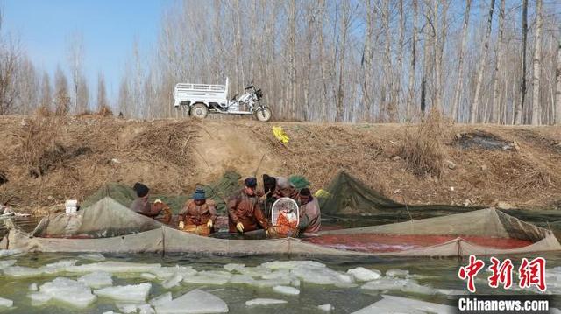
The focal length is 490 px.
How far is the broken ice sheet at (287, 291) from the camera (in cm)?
614.1
